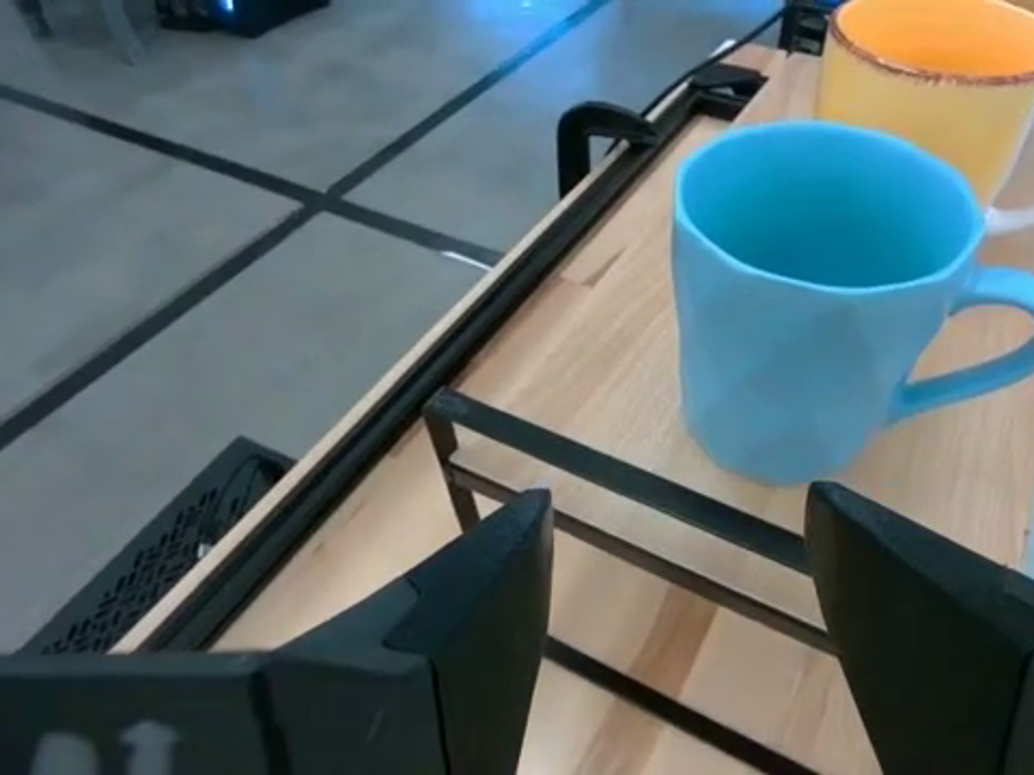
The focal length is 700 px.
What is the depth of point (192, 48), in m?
2.819
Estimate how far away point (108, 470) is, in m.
1.450
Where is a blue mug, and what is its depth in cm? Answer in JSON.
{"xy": [828, 222], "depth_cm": 23.5}
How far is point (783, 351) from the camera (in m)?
0.193
